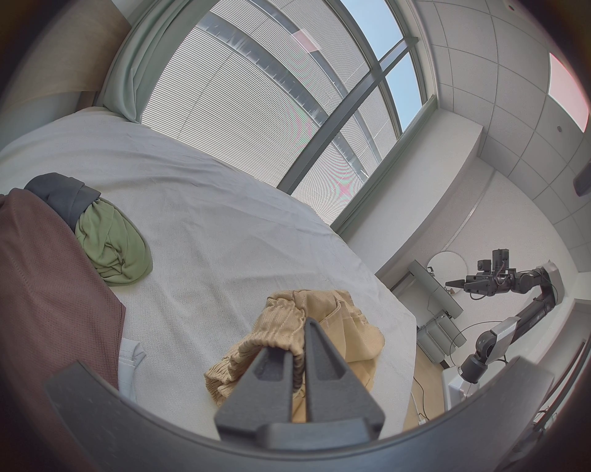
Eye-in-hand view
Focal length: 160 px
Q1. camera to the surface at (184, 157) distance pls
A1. Roughly 58.2 centimetres.

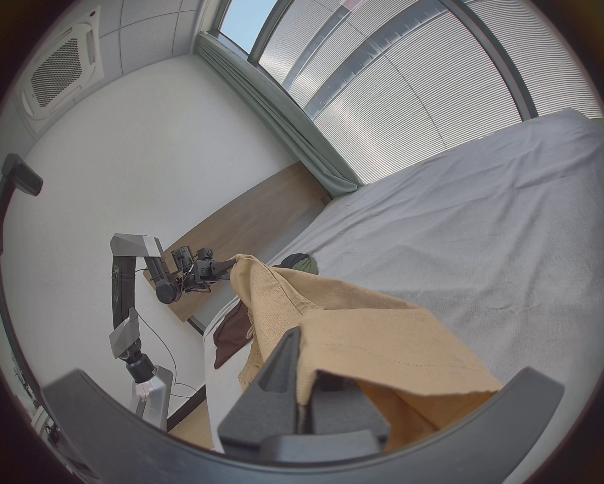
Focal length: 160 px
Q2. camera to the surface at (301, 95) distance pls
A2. Roughly 106.6 centimetres.

